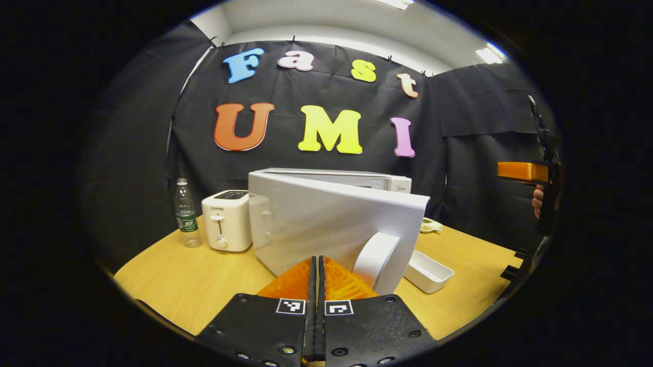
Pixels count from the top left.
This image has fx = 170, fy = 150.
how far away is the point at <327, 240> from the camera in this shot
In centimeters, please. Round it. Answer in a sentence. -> The point at <327, 240> appears at a camera distance of 16 centimeters.
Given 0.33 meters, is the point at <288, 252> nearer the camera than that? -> Yes.
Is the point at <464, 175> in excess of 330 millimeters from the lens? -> Yes.
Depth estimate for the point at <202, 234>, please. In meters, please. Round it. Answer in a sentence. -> The range from the camera to the point at <202, 234> is 0.39 meters.
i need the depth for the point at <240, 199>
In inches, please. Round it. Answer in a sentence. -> Relative to the camera, the point at <240, 199> sits at a depth of 15 inches.
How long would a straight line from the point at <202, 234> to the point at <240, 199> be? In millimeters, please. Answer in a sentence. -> The straight-line distance between the point at <202, 234> and the point at <240, 199> is 214 millimeters.
